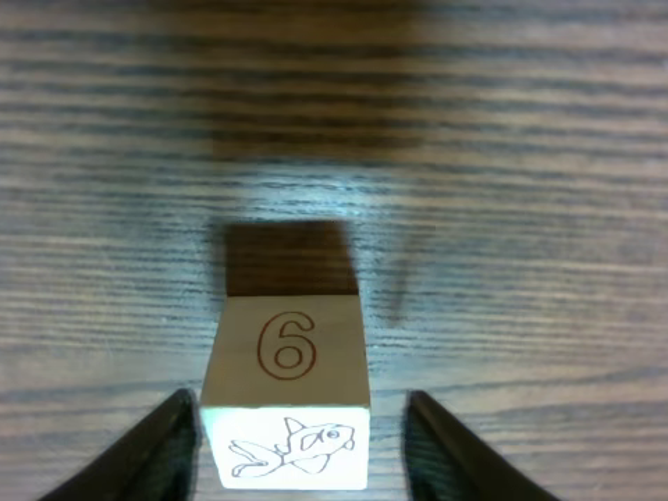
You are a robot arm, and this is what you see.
- deeper object, the surface at <483, 32> vs the surface at <363, 302>: the surface at <363, 302>
- the surface at <365, 187> depth estimate: 3.4 inches
- front-most of the surface at <514, 107>, the surface at <185, 285>: the surface at <514, 107>
- the surface at <365, 187> ↔ the surface at <295, 135> distance: 0.7 inches
- the surface at <483, 32> distance from the surface at <514, 107>: 0.6 inches
- estimated depth of the surface at <255, 418>: 3.1 inches
